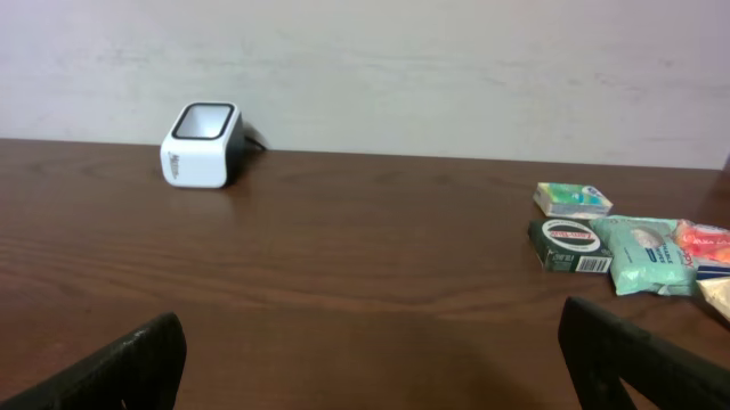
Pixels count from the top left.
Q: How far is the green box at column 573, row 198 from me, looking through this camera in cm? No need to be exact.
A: 45 centimetres
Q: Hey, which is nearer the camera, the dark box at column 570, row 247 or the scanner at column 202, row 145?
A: The dark box
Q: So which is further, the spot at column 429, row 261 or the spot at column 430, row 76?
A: The spot at column 430, row 76
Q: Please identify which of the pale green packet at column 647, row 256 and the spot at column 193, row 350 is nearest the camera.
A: The spot at column 193, row 350
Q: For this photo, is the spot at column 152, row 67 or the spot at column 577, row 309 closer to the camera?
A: The spot at column 577, row 309
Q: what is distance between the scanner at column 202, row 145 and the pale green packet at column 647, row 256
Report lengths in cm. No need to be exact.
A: 51 centimetres
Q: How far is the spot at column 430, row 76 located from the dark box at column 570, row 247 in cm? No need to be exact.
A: 32 centimetres
